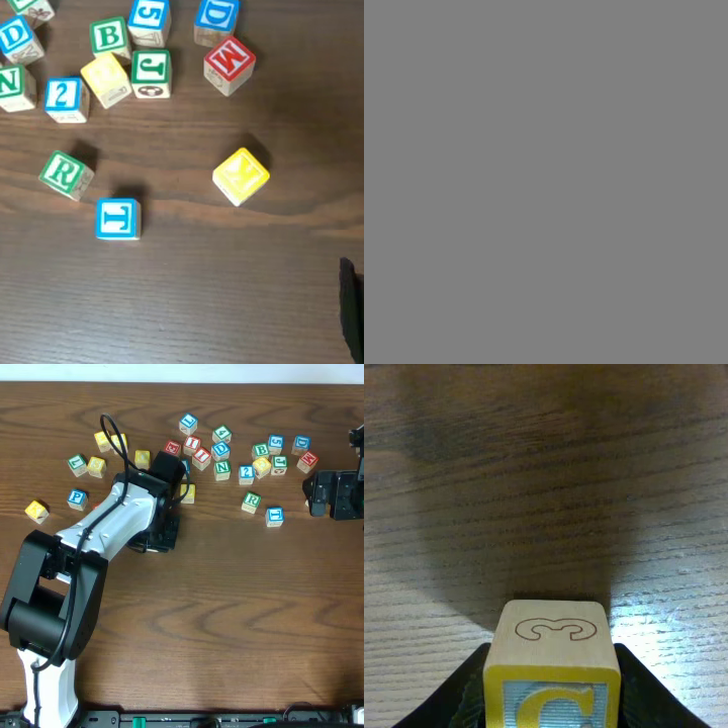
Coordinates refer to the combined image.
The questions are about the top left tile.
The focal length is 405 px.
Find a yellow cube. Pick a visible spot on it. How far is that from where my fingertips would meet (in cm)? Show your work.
Where the fingertips would meet: at (124, 321), depth ≈ 9.5 cm
Yellow cube: at (242, 175), depth ≈ 29.7 cm
Forward = object depth - fingertip depth = 29.7 - 9.5 = 20.2 cm
Right of the fingertips ≈ 8.6 cm
Down from the fingertips ≈ -3.3 cm
Total distance = sqrt(forward^2 + right^2 + down^2) = sqrt(20.2^2 + 8.6^2 + (-3.3)^2) = 22.2 cm
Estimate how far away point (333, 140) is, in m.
0.320
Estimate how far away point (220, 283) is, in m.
0.313
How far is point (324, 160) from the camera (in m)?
0.318
